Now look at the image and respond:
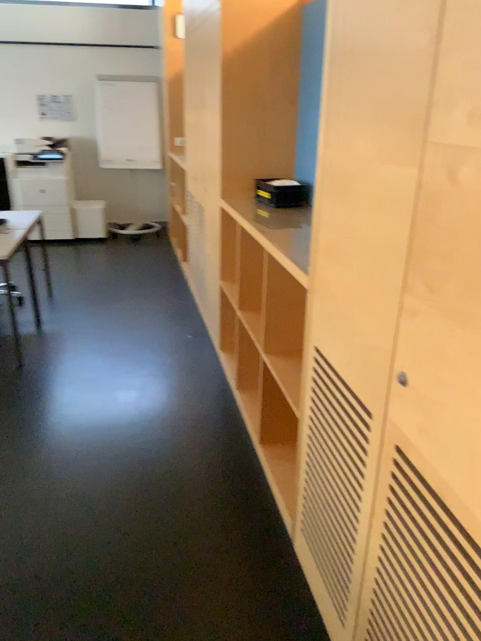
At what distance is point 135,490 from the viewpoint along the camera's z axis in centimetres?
233

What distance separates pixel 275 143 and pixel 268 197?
0.48 m

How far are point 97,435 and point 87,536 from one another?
686mm

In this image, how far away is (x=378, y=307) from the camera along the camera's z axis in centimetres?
125

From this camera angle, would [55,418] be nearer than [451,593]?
No

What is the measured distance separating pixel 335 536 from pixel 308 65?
2.33m

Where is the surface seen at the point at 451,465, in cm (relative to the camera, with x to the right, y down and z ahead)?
(39, 28, 98)

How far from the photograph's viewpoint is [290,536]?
2.07 m

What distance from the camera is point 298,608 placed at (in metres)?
1.79

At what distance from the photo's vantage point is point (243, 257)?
9.59 feet

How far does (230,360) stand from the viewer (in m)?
3.40

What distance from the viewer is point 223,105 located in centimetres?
296

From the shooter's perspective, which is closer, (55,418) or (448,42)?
(448,42)

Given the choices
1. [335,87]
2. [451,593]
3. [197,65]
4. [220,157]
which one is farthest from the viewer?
[197,65]

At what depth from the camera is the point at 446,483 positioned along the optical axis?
100 centimetres

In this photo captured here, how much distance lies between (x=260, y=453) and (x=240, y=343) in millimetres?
737

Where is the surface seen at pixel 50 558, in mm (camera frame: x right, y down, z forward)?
(-703, 909, 1977)

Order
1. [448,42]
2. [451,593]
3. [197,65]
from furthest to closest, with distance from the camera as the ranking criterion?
[197,65] > [451,593] > [448,42]

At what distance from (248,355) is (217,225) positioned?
3.48 feet

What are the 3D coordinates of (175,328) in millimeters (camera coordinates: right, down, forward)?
(-484, 110, 4020)

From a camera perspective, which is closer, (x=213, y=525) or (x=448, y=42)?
(x=448, y=42)

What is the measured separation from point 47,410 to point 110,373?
1.65 ft

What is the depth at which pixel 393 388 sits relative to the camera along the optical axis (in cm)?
118
